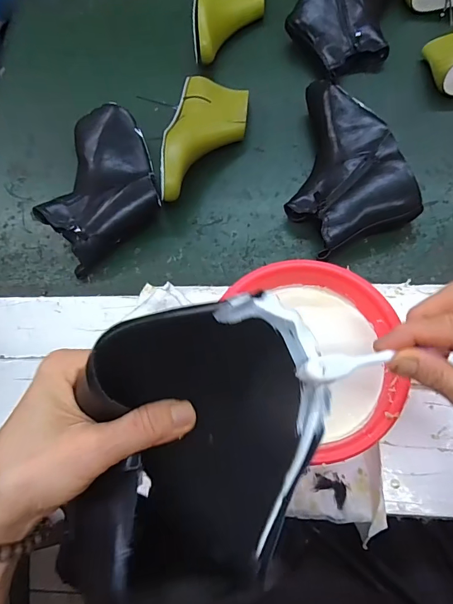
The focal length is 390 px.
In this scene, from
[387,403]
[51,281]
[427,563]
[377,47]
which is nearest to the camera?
[387,403]

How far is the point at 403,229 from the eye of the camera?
530mm

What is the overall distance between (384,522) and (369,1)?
2.526ft

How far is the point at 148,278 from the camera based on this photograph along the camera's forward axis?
539 millimetres

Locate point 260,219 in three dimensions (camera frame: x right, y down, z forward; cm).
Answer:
(4.8, -11.8, 56.1)

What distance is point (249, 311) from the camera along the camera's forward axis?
0.23 meters

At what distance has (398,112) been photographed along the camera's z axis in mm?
616

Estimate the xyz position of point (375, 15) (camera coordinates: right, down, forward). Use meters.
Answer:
(0.251, -0.484, 0.661)

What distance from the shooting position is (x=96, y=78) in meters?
0.71

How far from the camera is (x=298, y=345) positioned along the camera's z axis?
0.25 m

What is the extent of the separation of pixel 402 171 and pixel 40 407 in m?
0.48

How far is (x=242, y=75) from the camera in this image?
0.65 m

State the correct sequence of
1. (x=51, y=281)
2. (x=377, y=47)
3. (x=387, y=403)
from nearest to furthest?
1. (x=387, y=403)
2. (x=51, y=281)
3. (x=377, y=47)

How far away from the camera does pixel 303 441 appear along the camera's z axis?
0.730ft

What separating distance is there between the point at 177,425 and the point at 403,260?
400mm

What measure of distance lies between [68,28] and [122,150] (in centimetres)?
39.3

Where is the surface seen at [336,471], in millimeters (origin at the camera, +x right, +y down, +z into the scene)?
(112, 173, 398)

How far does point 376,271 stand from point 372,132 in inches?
7.30

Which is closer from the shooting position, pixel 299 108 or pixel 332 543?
pixel 332 543

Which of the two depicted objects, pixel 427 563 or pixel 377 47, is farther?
pixel 377 47

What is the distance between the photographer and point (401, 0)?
0.69 m

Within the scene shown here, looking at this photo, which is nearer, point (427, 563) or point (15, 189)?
point (427, 563)

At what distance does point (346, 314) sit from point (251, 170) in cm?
29.4
